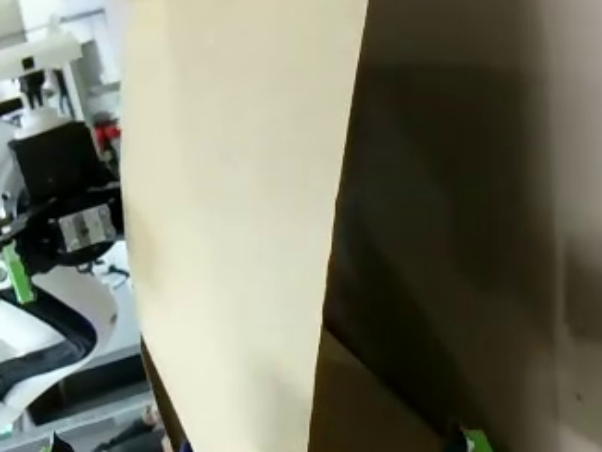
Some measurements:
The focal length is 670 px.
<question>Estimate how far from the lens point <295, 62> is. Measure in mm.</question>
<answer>Roughly 141 mm.</answer>
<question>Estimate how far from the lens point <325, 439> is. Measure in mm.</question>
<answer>Roughly 249 mm.</answer>
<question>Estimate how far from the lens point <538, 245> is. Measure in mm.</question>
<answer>Roughly 165 mm.</answer>
